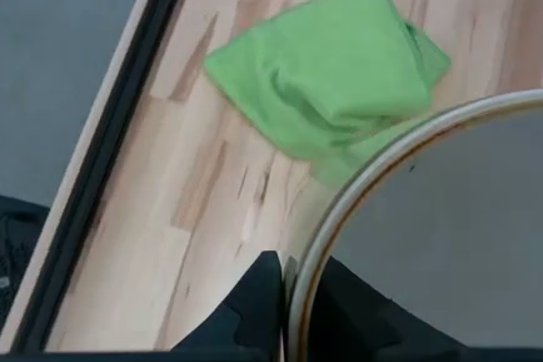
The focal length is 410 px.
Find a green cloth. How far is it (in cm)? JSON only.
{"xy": [329, 72], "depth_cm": 33.0}
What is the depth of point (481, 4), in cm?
37.9
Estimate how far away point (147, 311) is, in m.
0.354
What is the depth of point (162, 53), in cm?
41.0
